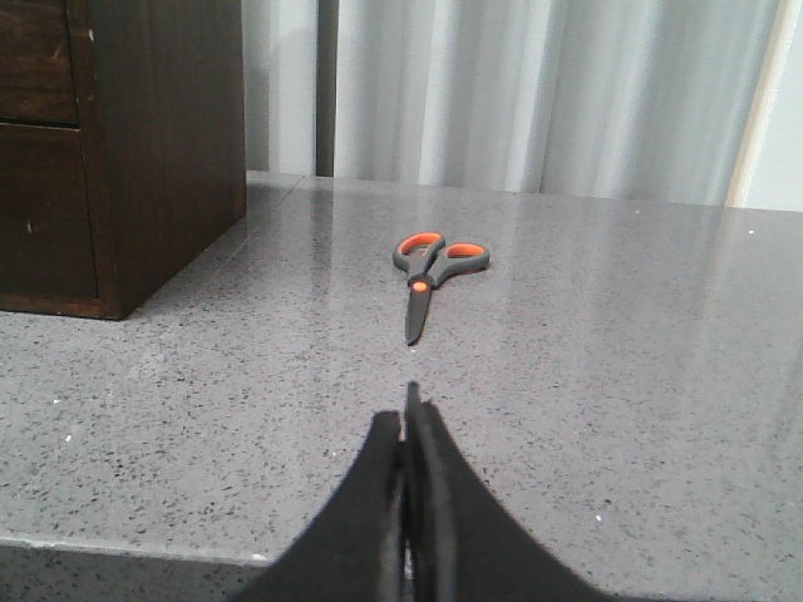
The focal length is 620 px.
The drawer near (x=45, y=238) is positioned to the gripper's left.
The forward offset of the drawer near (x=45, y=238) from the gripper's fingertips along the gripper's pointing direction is 24 cm.
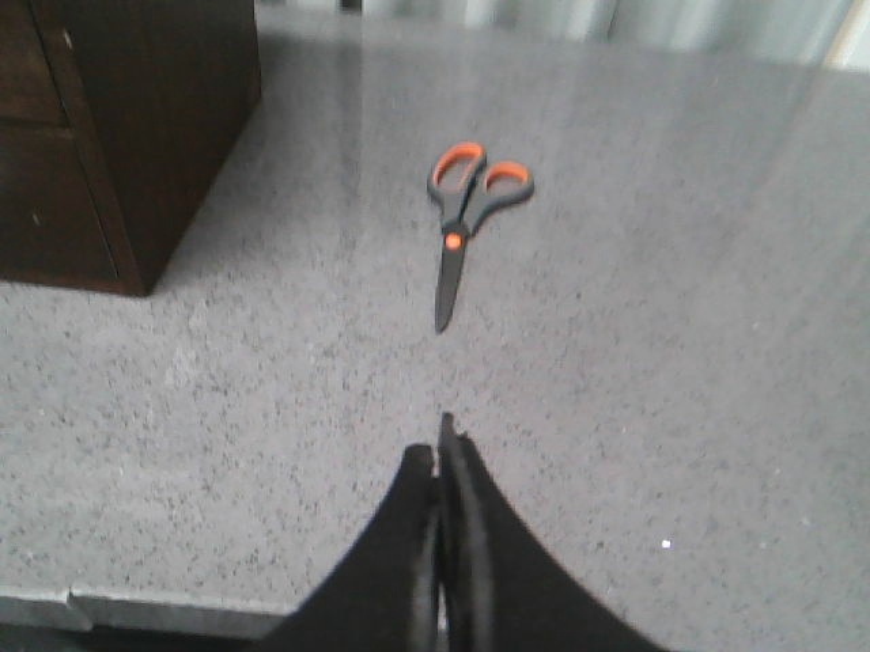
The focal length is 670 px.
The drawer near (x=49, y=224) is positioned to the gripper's left.
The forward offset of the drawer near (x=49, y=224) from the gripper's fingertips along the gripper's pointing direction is 25 cm.
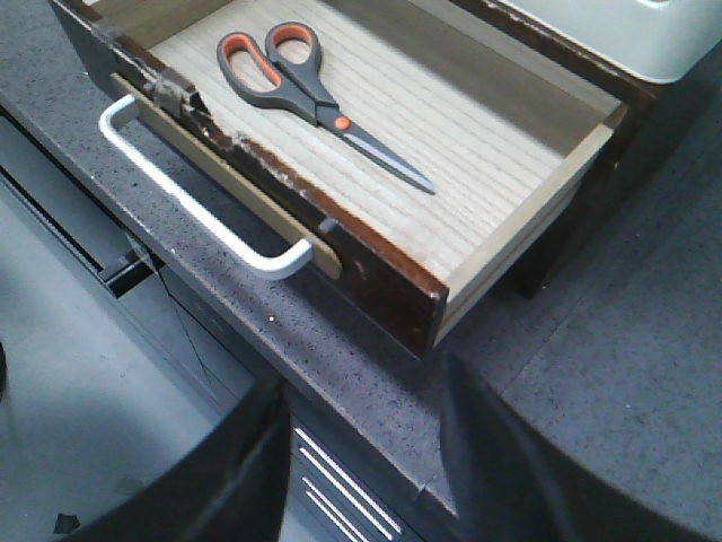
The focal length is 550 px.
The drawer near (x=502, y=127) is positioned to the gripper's right.
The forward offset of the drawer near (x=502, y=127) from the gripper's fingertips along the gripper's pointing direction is 29 cm.
